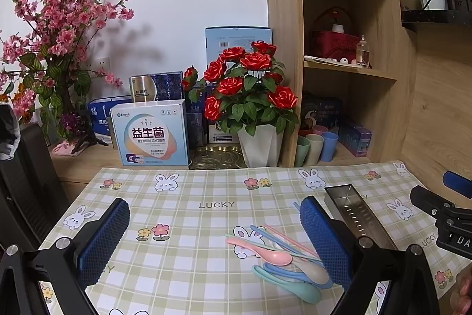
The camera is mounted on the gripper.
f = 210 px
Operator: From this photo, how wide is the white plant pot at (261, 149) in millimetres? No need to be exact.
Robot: 133 mm
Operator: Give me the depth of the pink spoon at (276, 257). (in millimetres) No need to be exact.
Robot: 355 mm
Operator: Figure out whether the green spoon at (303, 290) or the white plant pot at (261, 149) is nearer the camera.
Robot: The green spoon
